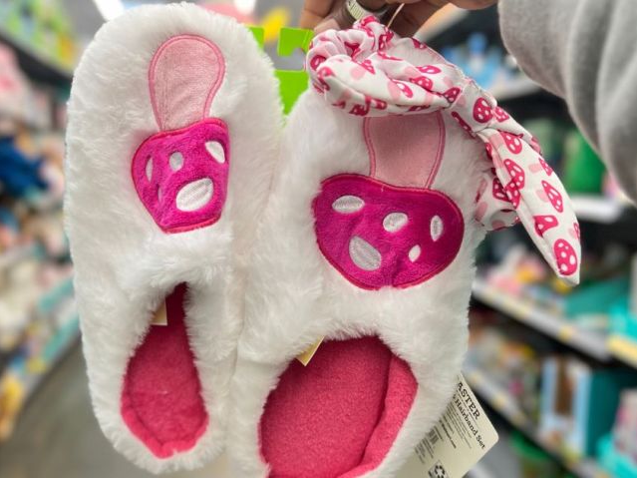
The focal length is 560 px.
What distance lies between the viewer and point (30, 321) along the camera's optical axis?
2510mm

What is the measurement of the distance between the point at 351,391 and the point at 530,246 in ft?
6.21

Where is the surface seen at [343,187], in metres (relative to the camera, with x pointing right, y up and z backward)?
(0.02, 0.04, -0.44)

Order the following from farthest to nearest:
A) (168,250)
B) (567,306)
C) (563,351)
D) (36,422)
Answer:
(36,422) → (563,351) → (567,306) → (168,250)

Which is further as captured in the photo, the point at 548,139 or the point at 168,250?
the point at 548,139

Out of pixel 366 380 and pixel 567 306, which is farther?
pixel 567 306

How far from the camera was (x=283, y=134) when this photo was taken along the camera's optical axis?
1.52ft

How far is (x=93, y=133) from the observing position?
0.43 metres

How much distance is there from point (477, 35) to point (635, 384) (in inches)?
56.5

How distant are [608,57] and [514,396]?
1.80m

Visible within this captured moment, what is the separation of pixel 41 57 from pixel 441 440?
9.96 ft

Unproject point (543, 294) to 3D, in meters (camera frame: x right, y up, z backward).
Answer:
(0.68, -0.17, -1.75)

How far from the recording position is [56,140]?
330 cm

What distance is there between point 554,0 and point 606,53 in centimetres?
7

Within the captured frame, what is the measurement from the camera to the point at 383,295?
1.46ft

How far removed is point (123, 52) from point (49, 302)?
106 inches

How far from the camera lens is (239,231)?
468mm

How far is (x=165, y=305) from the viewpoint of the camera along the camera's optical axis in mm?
479

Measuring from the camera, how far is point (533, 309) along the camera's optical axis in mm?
1766

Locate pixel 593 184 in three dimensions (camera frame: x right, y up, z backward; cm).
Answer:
(76, 15, -161)

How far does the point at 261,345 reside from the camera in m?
0.45

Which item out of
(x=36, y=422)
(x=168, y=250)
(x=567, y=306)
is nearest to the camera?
(x=168, y=250)

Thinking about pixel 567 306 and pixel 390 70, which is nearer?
pixel 390 70
